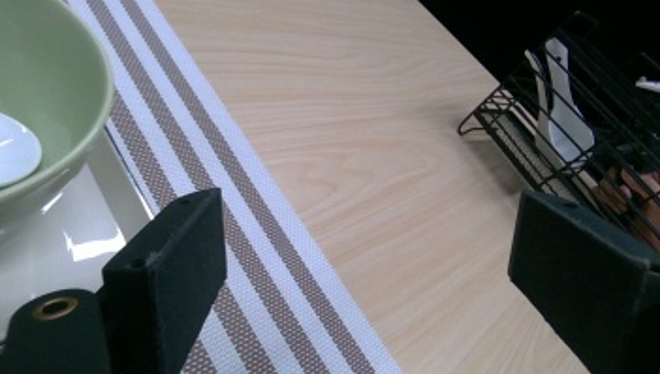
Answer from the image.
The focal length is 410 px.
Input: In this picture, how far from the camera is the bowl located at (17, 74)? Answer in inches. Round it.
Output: ~6 inches
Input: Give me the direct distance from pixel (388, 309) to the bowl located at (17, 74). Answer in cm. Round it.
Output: ~20 centimetres
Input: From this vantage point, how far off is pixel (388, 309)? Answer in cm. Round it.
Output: ~23 centimetres
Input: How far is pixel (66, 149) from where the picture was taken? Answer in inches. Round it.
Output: ~6 inches
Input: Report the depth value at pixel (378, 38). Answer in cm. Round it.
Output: ~48 centimetres
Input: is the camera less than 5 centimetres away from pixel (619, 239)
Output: no
